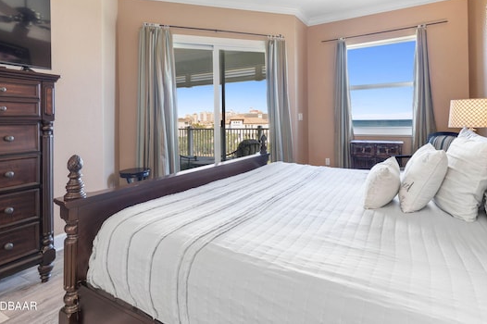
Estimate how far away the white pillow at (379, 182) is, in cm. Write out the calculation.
Opposite edges: (382, 161), (381, 207)
Real size ≈ 22.9 cm
Apparent size = √((382 − 381)² + (207 − 161)²) = 46 px
Focal length ≈ 280 px
Distance = focal length × real size ÷ apparent size = 280 × 22.9 ÷ 46 = 139.4 cm
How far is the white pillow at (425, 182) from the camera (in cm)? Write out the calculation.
Opposite edges: (435, 148), (403, 212)
Real size ≈ 34.4 cm
Apparent size = √((435 − 403)² + (212 − 148)²) = 72 px
Distance = focal length × real size ÷ apparent size = 280 × 34.4 ÷ 72 = 133.8 cm
